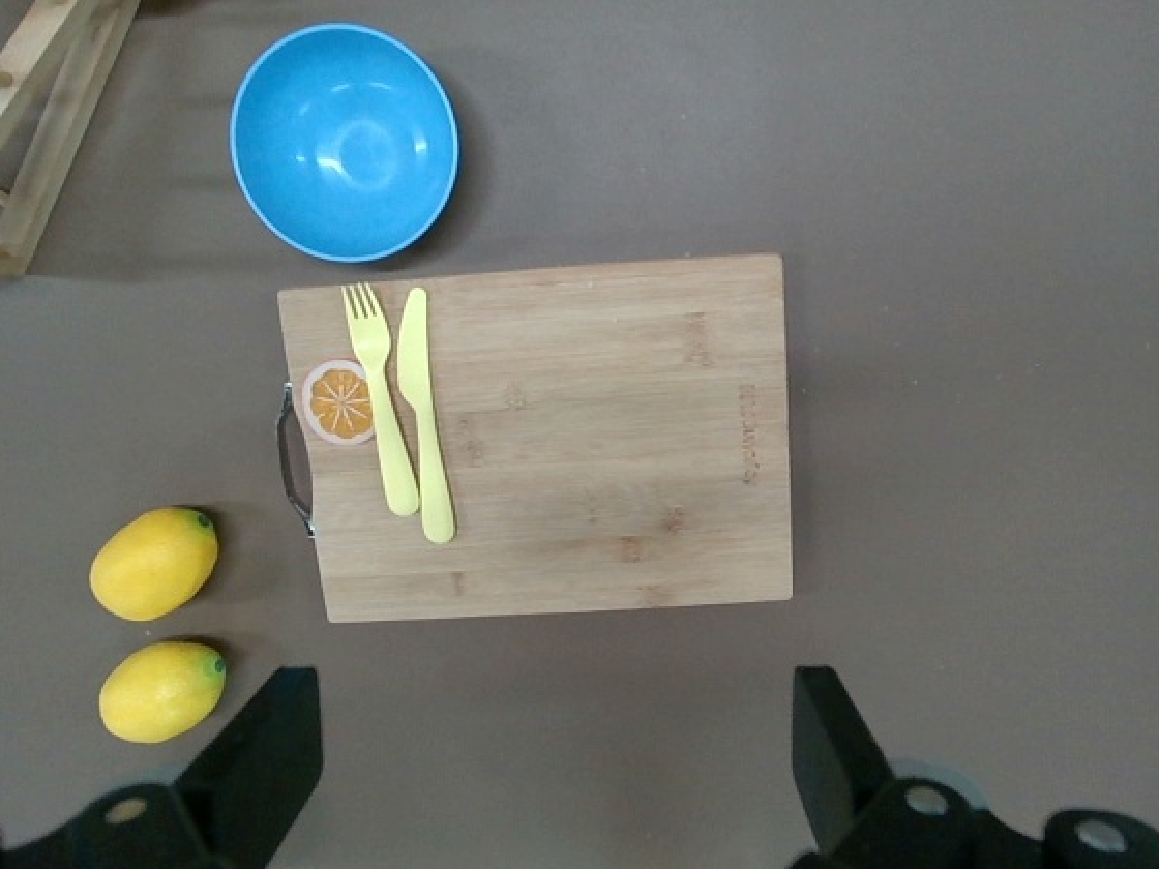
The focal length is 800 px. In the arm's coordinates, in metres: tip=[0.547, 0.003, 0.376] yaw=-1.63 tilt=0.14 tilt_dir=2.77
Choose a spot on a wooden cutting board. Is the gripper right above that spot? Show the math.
Wooden cutting board: pixel (613, 394)
Spot straight below the gripper: (617, 351)
Offset right in the image ≈ -0.002 m
Offset up in the image ≈ -0.028 m
Image right, in the arm's axes = (cos(yaw), sin(yaw)) = (cos(-1.63), sin(-1.63)) = (-0.059, -0.998)
Image up, in the arm's axes = (-sin(yaw), cos(yaw)) = (0.998, -0.059)
Move = offset right × image right + offset up × image up = -0.002 × (-0.059, -0.998) + (-0.028) × (0.998, -0.059) = (-0.028, 0.004) m
Target = tip + move = (0.547, 0.003) + (-0.028, 0.004) = (0.519, 0.007) m
Length of the move = √((-0.028)² + 0.004²) = 0.028 m
Lined up (within 0.02 m)? 0.028 ≥ 0.02, so no
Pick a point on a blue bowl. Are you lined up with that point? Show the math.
Blue bowl: pixel (342, 123)
Spot straight below the gripper: (617, 351)
Offset right in the image ≈ -0.168 m
Offset up in the image ≈ 0.146 m
Image right, in the arm's axes = (cos(yaw), sin(yaw)) = (cos(-1.63), sin(-1.63)) = (-0.059, -0.998)
Image up, in the arm's axes = (-sin(yaw), cos(yaw)) = (0.998, -0.059)
Move = offset right × image right + offset up × image up = -0.168 × (-0.059, -0.998) + 0.146 × (0.998, -0.059) = (0.156, 0.159) m
Target = tip + move = (0.547, 0.003) + (0.156, 0.159) = (0.703, 0.162) m
Length of the move = √(0.156² + 0.159²) = 0.223 m
Lined up (within 0.02 m)? 0.223 ≥ 0.02, so no
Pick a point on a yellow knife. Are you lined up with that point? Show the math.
Yellow knife: pixel (410, 352)
Spot straight below the gripper: (617, 351)
Offset right in the image ≈ -0.134 m
Offset up in the image ≈ 0.001 m
Image right, in the arm's axes = (cos(yaw), sin(yaw)) = (cos(-1.63), sin(-1.63)) = (-0.059, -0.998)
Image up, in the arm's axes = (-sin(yaw), cos(yaw)) = (0.998, -0.059)
Move = offset right × image right + offset up × image up = -0.134 × (-0.059, -0.998) + 0.001 × (0.998, -0.059) = (0.009, 0.134) m
Target = tip + move = (0.547, 0.003) + (0.009, 0.134) = (0.556, 0.137) m
Length of the move = √(0.009² + 0.134²) = 0.134 m
Lined up (within 0.02 m)? 0.134 ≥ 0.02, so no
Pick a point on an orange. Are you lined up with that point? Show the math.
Orange: pixel (338, 404)
Spot straight below the gripper: (617, 351)
Offset right in the image ≈ -0.185 m
Offset up in the image ≈ -0.032 m
Image right, in the arm's axes = (cos(yaw), sin(yaw)) = (cos(-1.63), sin(-1.63)) = (-0.059, -0.998)
Image up, in the arm's axes = (-sin(yaw), cos(yaw)) = (0.998, -0.059)
Move = offset right × image right + offset up × image up = -0.185 × (-0.059, -0.998) + (-0.032) × (0.998, -0.059) = (-0.021, 0.187) m
Target = tip + move = (0.547, 0.003) + (-0.021, 0.187) = (0.526, 0.190) m
Length of the move = √((-0.021)² + 0.187²) = 0.188 m
Lined up (within 0.02 m)? 0.188 ≥ 0.02, so no
